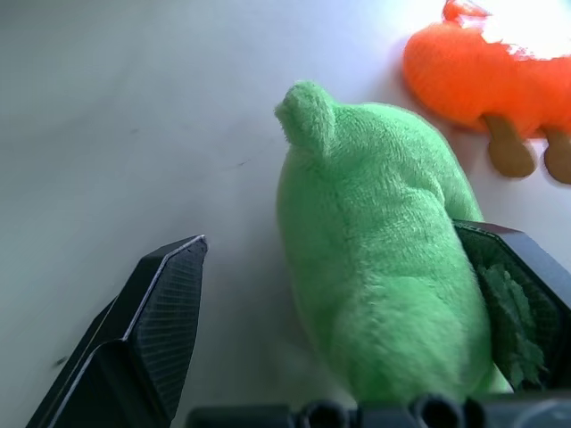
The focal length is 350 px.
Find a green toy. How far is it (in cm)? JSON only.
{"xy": [384, 267], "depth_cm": 7.2}
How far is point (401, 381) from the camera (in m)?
0.06
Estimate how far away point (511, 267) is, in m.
0.07
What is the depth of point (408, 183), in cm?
8.8
